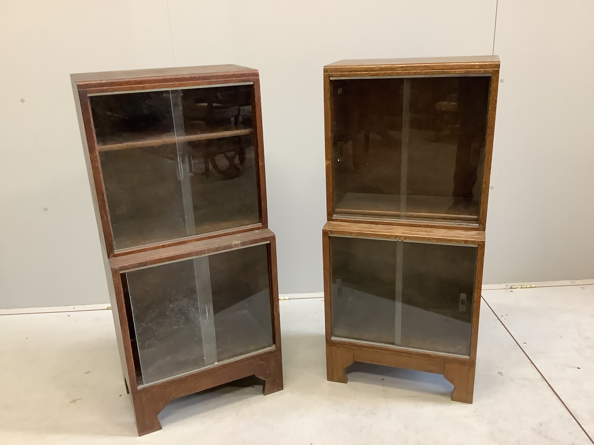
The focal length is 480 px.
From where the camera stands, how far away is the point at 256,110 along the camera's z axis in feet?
5.79

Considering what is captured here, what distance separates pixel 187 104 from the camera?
5.63 ft

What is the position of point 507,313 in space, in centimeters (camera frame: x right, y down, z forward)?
(108, 47, 247)

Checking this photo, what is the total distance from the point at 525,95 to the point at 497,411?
5.02 feet

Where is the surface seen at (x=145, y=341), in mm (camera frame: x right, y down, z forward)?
(-577, 455, 1830)

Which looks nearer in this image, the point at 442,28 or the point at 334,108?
the point at 334,108

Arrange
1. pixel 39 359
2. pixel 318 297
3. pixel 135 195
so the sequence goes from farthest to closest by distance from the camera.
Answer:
1. pixel 318 297
2. pixel 39 359
3. pixel 135 195

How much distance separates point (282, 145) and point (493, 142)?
3.34ft

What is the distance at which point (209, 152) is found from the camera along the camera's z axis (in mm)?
1823

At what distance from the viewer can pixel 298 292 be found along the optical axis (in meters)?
2.76

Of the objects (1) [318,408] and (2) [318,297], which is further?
(2) [318,297]

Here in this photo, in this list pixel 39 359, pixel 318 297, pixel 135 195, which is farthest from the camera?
pixel 318 297

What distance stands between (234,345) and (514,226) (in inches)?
66.1

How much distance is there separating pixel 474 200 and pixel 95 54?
6.08ft

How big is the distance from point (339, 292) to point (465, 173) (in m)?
0.69

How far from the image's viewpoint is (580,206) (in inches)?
103

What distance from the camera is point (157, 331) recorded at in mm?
1850

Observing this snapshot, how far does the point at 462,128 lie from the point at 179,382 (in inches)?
56.6

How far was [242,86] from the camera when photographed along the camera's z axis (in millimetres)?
1756

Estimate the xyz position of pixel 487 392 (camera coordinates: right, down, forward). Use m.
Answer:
(0.76, 0.68, 1.92)

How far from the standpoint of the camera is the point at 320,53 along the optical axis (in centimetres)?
234

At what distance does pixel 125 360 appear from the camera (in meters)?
1.79

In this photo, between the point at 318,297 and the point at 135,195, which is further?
the point at 318,297
